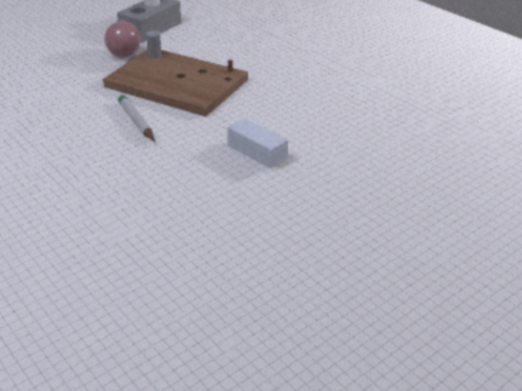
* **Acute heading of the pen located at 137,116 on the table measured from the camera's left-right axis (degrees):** 61
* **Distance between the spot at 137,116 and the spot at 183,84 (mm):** 78
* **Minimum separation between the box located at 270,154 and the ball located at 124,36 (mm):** 209
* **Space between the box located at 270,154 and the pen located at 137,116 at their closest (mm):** 69
